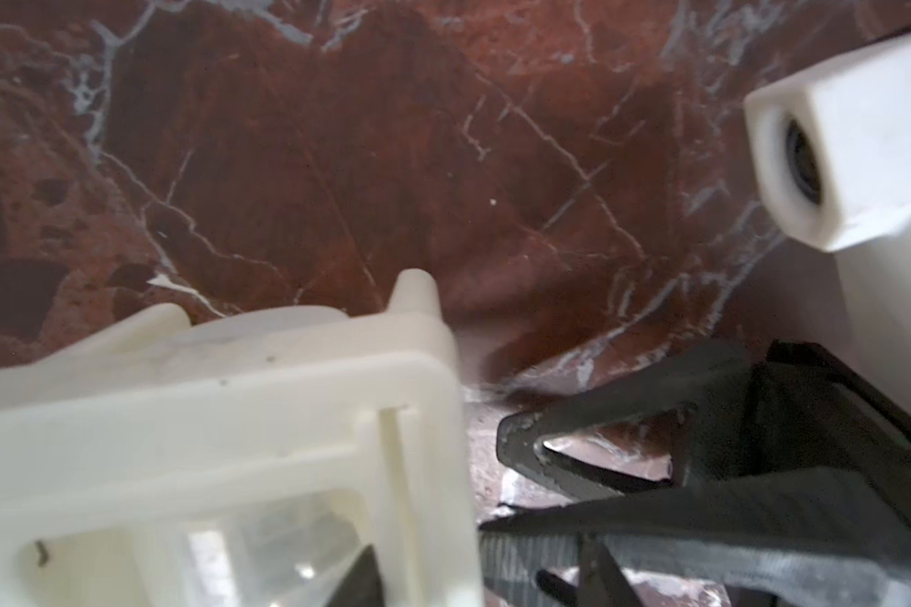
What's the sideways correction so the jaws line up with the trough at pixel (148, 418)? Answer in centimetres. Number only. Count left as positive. 5.1
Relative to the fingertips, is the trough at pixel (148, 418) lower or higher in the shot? higher
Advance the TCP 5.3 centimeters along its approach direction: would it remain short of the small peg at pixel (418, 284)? yes
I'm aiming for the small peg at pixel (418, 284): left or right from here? left
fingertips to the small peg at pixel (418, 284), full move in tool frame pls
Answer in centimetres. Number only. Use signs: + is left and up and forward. 2.0, 2.8, 6.9
